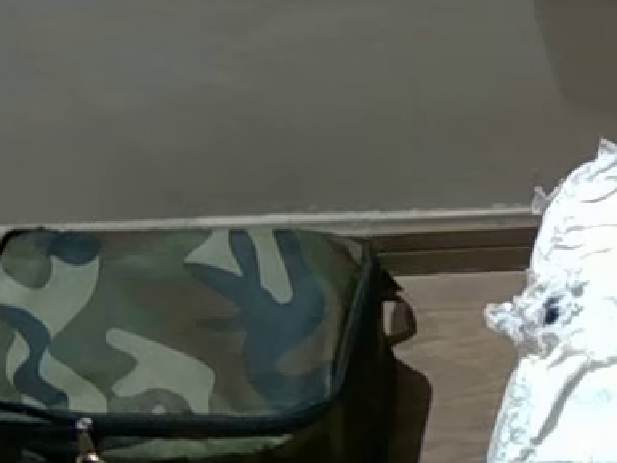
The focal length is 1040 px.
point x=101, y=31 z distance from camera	0.955 meters
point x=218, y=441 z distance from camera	0.771 meters
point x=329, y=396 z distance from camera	0.758 meters
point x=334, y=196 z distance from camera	1.037 meters
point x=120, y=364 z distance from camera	0.822 meters
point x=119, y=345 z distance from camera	0.835 meters
